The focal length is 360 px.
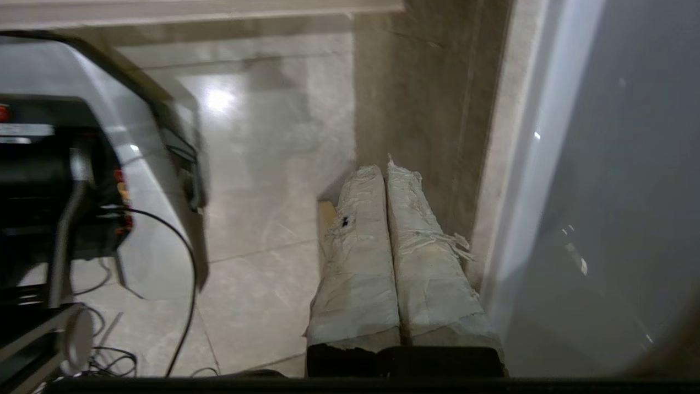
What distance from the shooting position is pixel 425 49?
0.598 m

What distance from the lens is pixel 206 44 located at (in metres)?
0.825

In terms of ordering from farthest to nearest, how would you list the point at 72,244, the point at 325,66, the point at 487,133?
1. the point at 325,66
2. the point at 72,244
3. the point at 487,133

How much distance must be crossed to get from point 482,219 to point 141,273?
27.74 inches

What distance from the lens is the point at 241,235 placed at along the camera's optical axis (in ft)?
3.608

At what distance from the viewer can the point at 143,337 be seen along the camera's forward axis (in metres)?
1.087

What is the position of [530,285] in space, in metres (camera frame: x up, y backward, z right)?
(-0.147, -0.578, 0.301)

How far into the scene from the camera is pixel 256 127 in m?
0.966

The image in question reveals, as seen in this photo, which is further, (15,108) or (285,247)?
(285,247)

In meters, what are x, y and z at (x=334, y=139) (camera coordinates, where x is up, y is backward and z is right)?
(0.174, -1.070, -0.045)

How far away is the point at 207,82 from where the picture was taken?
86.8 cm

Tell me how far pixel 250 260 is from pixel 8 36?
0.795 meters

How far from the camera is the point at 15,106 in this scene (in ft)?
1.860

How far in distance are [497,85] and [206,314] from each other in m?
1.115

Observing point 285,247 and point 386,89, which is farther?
point 285,247

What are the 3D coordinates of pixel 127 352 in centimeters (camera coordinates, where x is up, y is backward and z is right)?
(-48.4, -108.3, -69.0)

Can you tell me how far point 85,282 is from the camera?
0.959 m

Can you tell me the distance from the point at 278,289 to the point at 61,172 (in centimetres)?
75.9

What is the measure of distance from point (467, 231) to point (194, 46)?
28.80 inches

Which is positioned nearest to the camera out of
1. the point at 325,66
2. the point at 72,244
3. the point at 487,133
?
the point at 487,133

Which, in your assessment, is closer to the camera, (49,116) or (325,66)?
(49,116)

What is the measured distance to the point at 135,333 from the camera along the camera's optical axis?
1.074 metres

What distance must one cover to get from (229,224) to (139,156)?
435mm
